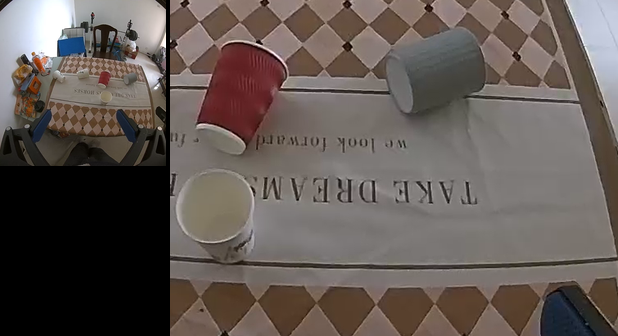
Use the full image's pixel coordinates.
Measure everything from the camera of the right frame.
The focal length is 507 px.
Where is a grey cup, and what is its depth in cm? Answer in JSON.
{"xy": [435, 69], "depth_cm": 56.8}
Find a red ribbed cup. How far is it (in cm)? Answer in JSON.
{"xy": [241, 94], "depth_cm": 55.1}
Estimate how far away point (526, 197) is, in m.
0.566
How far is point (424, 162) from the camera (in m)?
0.589
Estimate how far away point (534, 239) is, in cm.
53.8
